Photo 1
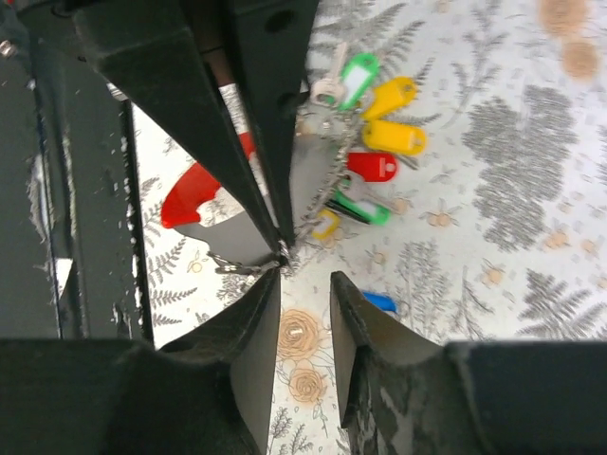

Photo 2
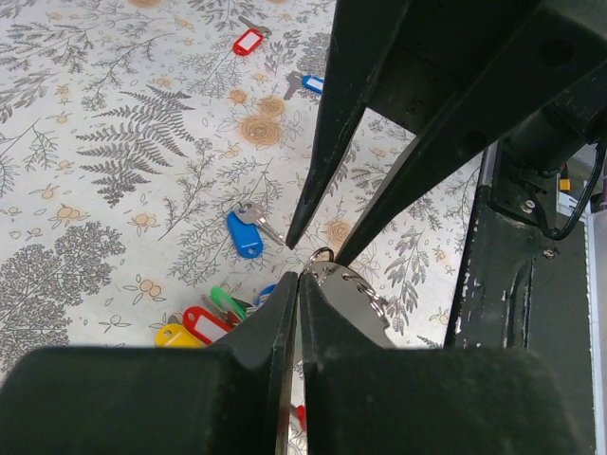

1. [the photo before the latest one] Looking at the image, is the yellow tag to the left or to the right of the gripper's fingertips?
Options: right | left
right
